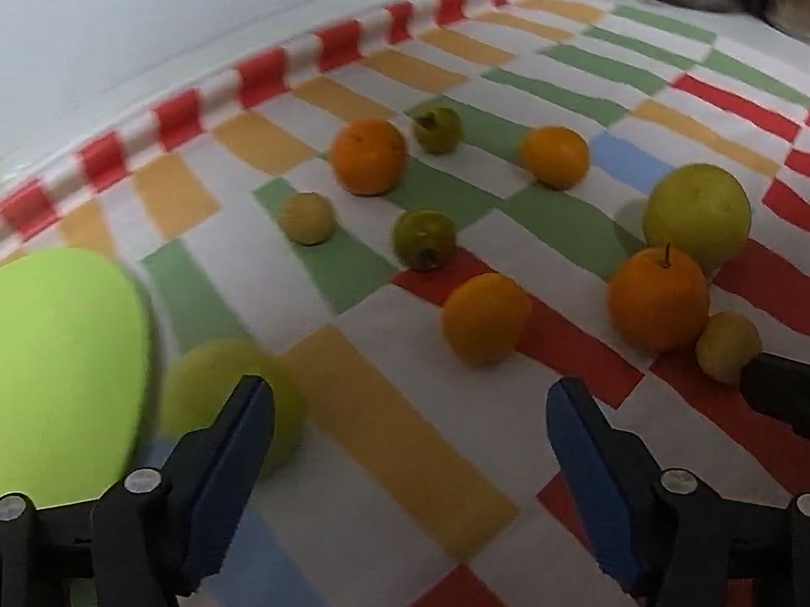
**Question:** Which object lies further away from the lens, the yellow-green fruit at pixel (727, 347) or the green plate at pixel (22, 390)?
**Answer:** That's the green plate.

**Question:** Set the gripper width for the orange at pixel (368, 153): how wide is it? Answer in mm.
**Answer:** Probably around 40 millimeters.

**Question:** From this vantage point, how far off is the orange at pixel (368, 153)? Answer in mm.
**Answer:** It's 250 millimeters away.

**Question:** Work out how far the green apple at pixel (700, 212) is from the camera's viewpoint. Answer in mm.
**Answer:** It's roughly 179 millimeters from the lens.

